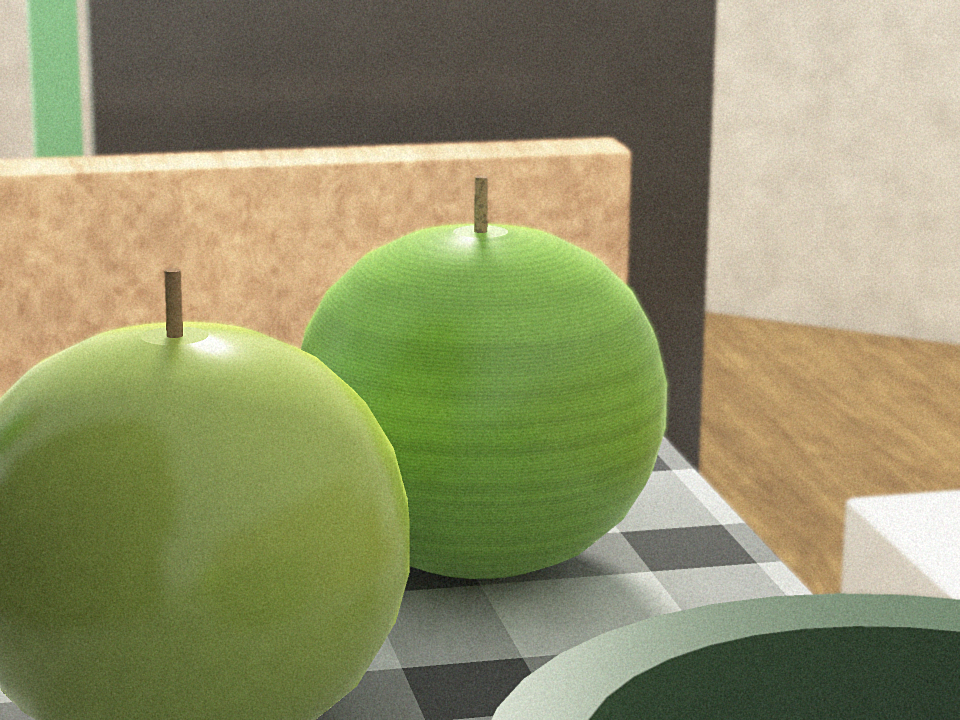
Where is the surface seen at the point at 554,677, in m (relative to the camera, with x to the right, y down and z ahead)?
(0.009, 0.037, 0.256)

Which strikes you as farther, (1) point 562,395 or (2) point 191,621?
(1) point 562,395

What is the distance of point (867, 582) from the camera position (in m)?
2.044

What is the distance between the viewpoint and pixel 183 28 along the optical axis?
5.674ft

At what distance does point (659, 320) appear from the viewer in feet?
6.194

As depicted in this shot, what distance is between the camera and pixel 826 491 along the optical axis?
3.130m

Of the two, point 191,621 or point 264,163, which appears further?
point 264,163

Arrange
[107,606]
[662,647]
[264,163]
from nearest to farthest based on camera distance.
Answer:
[662,647], [107,606], [264,163]

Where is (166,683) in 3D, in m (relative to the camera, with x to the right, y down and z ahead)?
(-0.044, 0.046, 0.310)

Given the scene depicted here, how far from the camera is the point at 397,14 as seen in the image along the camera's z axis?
1764 mm

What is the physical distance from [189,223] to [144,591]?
133.2 centimetres

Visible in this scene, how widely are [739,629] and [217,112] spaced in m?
1.522

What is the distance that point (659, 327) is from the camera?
189.0 cm

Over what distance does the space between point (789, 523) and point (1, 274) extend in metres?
1.630

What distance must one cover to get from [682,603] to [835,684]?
0.418 ft

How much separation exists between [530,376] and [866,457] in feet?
9.693

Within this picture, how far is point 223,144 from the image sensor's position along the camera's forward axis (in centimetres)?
176.2

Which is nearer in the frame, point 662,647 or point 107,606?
point 662,647

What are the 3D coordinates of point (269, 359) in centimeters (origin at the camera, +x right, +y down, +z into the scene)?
(-3.1, 0.0, 32.7)

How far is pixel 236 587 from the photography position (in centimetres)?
30.7

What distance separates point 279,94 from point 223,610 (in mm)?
1480

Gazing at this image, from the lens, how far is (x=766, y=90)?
3.894m

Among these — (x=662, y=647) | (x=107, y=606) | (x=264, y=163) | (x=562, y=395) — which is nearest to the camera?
(x=662, y=647)
